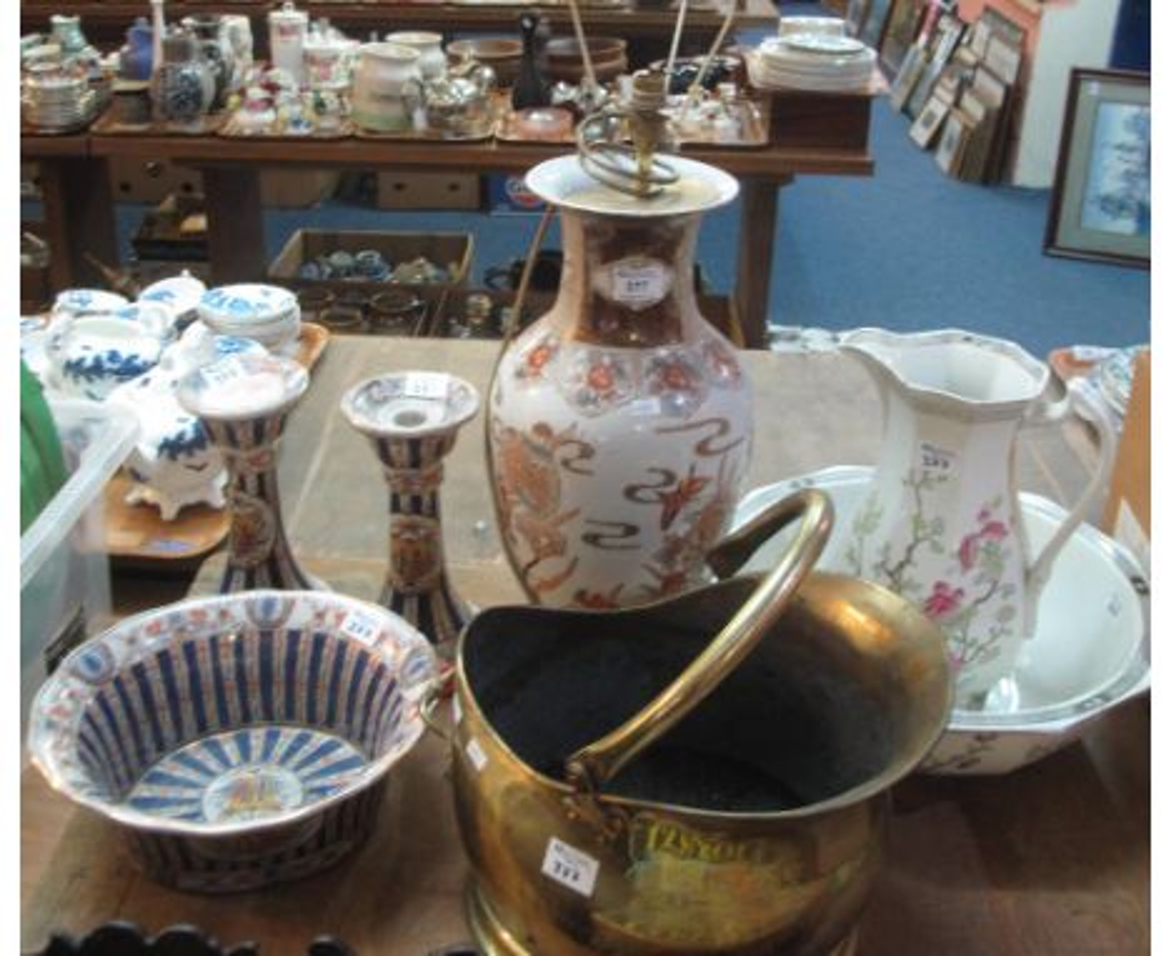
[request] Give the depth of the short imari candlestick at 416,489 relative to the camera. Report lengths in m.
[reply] 1.6
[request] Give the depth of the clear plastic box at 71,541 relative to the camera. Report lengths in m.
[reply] 1.7
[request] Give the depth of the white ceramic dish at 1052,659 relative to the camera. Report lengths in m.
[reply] 1.6
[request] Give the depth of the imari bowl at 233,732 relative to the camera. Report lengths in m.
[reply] 1.5
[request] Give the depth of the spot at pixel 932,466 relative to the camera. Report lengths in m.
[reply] 1.5
